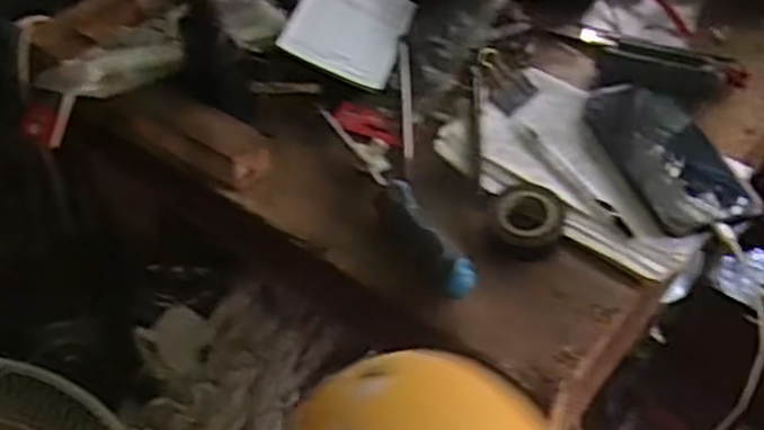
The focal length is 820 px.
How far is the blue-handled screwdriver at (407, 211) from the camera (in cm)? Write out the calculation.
Edges: (341, 103), (457, 299)
Actual span across the line of sight ≈ 17.9 cm
Apparent span = √((457 − 341)² + (299 − 103)²) = 228 px
Depth = focal length × actual span / apparent span = 820 × 17.9 / 228 = 64.4 cm
